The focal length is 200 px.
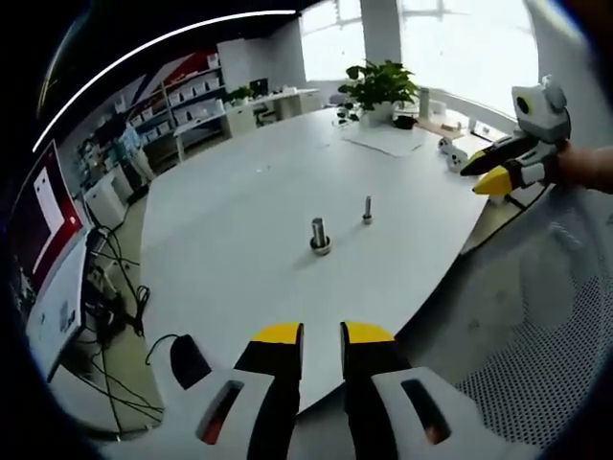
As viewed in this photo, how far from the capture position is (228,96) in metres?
2.662

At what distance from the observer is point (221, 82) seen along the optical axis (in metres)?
3.766

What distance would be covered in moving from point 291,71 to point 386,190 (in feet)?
16.285

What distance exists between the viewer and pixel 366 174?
21.32 inches

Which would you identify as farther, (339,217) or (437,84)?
(437,84)

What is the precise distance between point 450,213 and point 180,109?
19.383 ft

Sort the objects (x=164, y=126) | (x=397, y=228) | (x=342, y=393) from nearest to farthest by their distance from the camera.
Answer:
(x=342, y=393) → (x=397, y=228) → (x=164, y=126)

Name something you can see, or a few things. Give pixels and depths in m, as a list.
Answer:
- potted plant (375,84): 0.769 m
- thinner bolt (367,208): 0.391 m
- thick threaded stud (319,234): 0.331 m
- white table (230,220): 0.457 m

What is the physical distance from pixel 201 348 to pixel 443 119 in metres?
1.664

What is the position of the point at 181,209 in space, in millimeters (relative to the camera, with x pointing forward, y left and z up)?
(534, 436, 74)

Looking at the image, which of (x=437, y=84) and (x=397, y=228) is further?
(x=437, y=84)

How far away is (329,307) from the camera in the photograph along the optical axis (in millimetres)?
287

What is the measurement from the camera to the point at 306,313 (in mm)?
283

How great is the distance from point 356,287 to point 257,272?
0.571 feet

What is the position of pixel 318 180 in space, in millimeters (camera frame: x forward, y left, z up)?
(539, 1, 142)

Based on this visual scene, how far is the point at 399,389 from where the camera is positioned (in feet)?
0.158

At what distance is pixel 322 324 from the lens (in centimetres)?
26.9

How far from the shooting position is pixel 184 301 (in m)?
0.307
